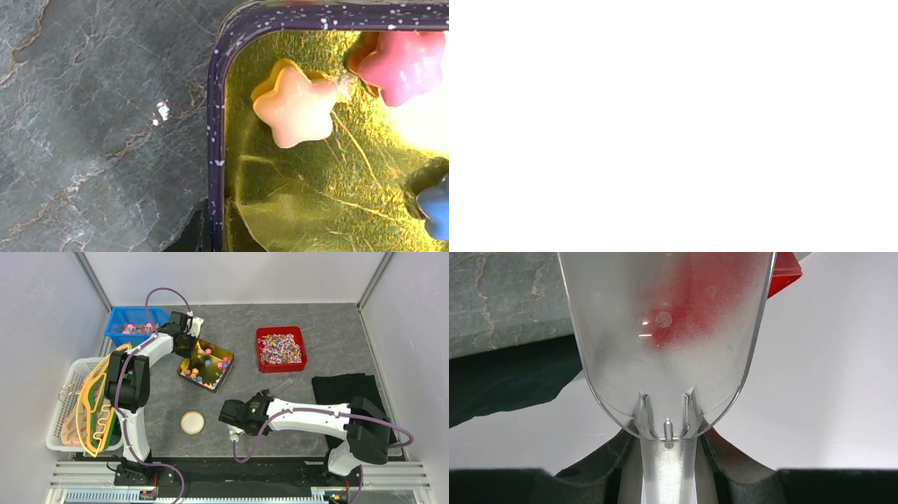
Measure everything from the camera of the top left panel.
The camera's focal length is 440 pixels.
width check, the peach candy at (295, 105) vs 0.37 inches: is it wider yes
